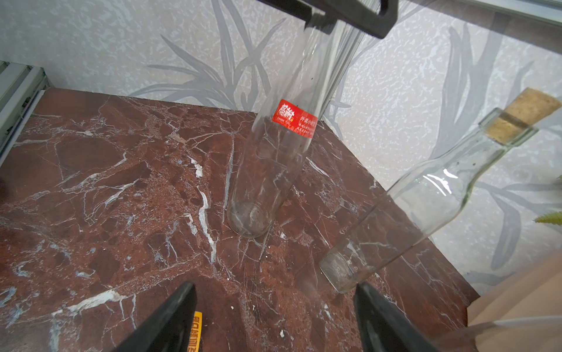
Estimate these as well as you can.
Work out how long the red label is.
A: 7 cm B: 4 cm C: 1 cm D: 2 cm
B
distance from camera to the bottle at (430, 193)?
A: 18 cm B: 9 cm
A
